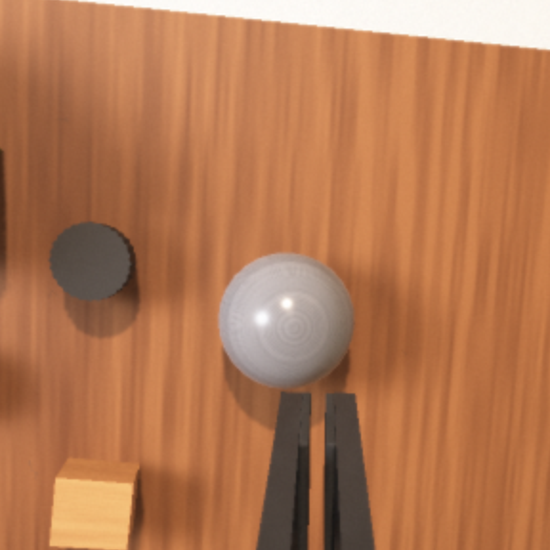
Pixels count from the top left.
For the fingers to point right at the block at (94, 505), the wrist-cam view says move down.
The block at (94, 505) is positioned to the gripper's left.
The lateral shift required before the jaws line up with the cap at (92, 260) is 0.07 m left.
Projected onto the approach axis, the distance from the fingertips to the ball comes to 0.08 m.
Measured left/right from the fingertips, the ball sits 0.01 m left.
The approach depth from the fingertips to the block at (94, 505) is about 0.09 m.
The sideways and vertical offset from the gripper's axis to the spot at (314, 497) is 0.00 m left and 0.07 m down.
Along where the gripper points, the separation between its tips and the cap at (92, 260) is 0.10 m.
